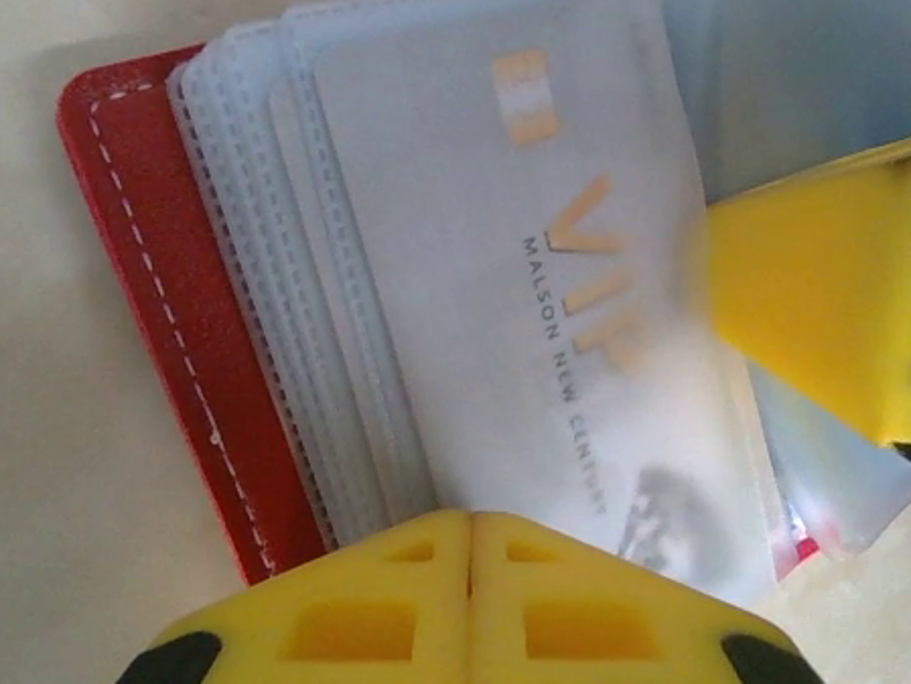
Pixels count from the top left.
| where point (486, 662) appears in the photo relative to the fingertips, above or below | Below. |
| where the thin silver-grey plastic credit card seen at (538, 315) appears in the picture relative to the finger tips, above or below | Above. |
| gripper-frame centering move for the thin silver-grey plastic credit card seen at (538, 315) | 0.8 cm right, 2.3 cm up. |
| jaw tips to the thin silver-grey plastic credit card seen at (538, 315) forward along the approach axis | 1.6 cm. |
